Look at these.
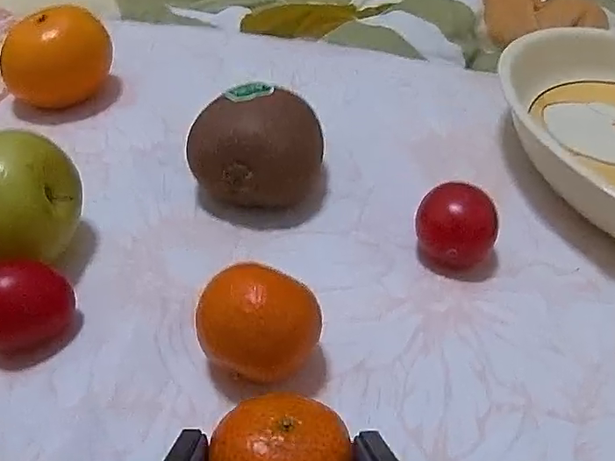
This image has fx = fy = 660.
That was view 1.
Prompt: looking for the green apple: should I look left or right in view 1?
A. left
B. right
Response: A.

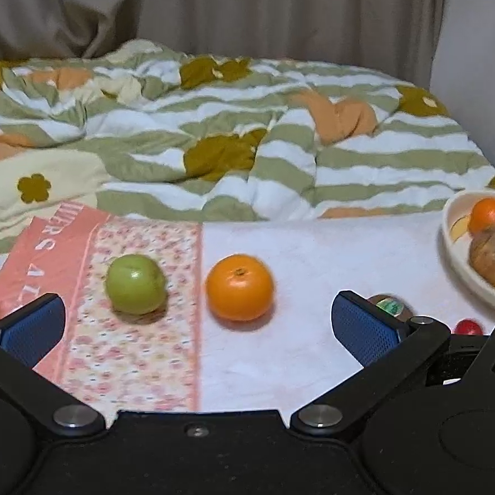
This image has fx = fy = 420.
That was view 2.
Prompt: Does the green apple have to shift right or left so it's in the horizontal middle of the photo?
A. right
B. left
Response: A.

